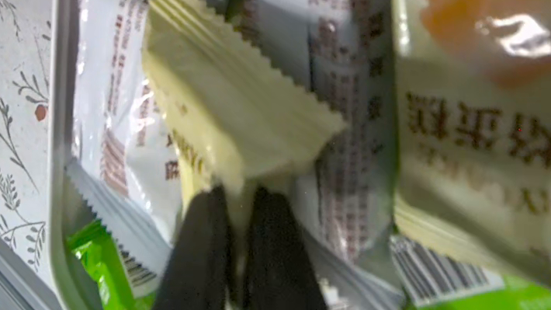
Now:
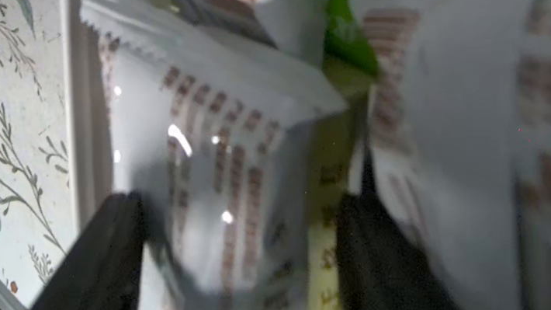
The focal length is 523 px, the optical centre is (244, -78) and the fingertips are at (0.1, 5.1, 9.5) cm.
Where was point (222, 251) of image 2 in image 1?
[142, 95]
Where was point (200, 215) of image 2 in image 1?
[131, 71]
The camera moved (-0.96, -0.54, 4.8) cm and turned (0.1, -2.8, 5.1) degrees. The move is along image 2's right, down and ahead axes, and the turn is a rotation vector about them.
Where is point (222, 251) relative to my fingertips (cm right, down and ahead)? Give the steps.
Same point in image 1: (142, 95)
Lens distortion: small
Without the rotation = (142, 95) rotated by (-0.1, 2.8, -5.1) degrees = (184, 102)
Shift in y = 102 - 251 = -149 px
Pixels from centre = 102 - (-78) = 180 px
Depth = (focal length × move down - pixels from centre × move ahead) / shift = (523 × (-0.54) - 180 × 4.8) / (-149) = (-282.42 - 864) / (-149) = -1146.42 / (-149) = 7.7 cm
Right of the camera ≈ -0.3 cm
Down from the camera ≈ 4.5 cm
From the fingertips = (right, down, depth) - fingertips = (-0.3, 4.5, 7.7) - (0.1, 5.1, 9.5) = (-0.4, -0.6, -1.8) cm
Is that point where the fingertips would close? maybe
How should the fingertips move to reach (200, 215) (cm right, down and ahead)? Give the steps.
Same point in image 1: (131, 71)
Lens distortion: small
Without the rotation = (131, 71) rotated by (-0.1, 2.8, -5.1) degrees = (171, 79)
Shift in y = 79 - 215 = -136 px
Pixels from centre = 79 - (-78) = 157 px
Depth = (focal length × move down - pixels from centre × move ahead) / shift = (523 × (-0.54) - 157 × 4.8) / (-136) = (-282.42 - 753.6) / (-136) = -1036.02 / (-136) = 7.6 cm
Right of the camera ≈ -0.6 cm
Down from the camera ≈ 4.0 cm
From the fingertips = (right, down, depth) - fingertips = (-0.6, 4.0, 7.6) - (0.1, 5.1, 9.5) = (-0.7, -1.1, -1.9) cm
Is that point where the fingertips would close? maybe
